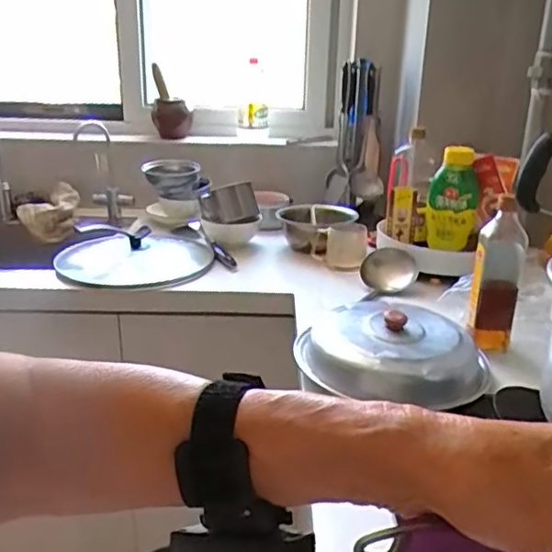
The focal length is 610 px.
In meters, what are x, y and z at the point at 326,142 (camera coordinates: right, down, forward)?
(0.152, -0.401, 1.844)

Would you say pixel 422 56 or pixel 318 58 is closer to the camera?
pixel 422 56

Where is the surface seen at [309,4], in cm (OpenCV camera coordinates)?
(9.4, -75.4, 170.3)

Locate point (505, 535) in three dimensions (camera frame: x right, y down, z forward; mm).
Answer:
(91, 103, 239)

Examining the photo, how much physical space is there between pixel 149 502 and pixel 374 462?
11.9 cm

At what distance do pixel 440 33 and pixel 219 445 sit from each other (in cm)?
136.4

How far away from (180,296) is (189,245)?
268 millimetres

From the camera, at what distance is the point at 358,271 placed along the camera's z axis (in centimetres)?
130.6

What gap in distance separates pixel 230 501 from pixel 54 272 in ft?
3.380

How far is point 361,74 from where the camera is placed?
1614 mm

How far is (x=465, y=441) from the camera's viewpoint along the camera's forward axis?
24.4cm

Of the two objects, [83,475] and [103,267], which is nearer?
[83,475]

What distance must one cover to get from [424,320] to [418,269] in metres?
0.324

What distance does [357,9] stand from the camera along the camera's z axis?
1708 mm

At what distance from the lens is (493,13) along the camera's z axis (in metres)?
1.444

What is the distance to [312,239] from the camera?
4.555 feet

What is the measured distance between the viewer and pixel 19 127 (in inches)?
70.69

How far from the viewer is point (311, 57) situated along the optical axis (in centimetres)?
173.2

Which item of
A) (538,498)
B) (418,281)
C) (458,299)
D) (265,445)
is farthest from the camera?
(418,281)

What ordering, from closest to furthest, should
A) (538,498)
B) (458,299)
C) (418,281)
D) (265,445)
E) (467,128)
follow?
1. (538,498)
2. (265,445)
3. (458,299)
4. (418,281)
5. (467,128)

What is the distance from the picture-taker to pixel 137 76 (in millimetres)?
1804

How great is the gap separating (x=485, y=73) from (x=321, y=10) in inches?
20.17

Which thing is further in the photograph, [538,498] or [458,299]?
[458,299]
